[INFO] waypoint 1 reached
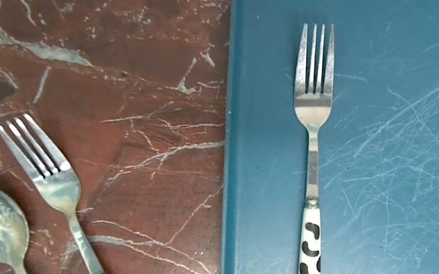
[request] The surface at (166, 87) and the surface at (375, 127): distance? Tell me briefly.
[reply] They're about 13.0 cm apart.
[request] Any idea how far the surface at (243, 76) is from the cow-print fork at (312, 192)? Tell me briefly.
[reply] It's about 7.7 cm.
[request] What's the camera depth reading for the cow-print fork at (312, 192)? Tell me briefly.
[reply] It's roughly 19.2 cm from the lens.
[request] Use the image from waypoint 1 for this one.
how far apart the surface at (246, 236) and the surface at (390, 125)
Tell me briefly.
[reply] About 11.2 cm apart.
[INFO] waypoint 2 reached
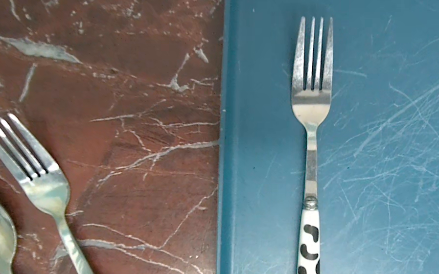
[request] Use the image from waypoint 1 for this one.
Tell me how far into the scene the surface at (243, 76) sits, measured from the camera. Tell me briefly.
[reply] Roughly 20.3 cm.
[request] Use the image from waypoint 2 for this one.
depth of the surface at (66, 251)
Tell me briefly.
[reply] Approximately 20.6 cm.
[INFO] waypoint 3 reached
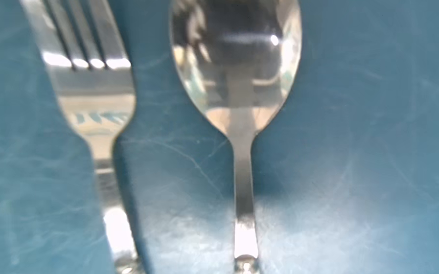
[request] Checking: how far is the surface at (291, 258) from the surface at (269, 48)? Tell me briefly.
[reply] They're about 7.5 cm apart.
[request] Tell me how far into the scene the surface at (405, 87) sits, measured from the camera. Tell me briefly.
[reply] Somewhere near 10.5 cm.
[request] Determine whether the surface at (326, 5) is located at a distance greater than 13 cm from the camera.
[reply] No
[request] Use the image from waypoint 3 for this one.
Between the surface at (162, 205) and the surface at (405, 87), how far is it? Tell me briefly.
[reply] About 9.3 cm apart.
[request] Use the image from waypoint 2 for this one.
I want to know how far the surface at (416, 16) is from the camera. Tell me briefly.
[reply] It's roughly 18.8 cm from the lens.
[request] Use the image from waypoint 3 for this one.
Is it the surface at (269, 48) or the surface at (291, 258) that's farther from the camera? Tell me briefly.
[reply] The more distant is the surface at (291, 258).
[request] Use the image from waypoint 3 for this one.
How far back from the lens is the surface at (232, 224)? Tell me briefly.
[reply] Maybe 12.1 cm.
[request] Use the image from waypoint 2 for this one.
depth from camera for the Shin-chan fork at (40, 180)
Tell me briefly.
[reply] I'd say 20.3 cm.
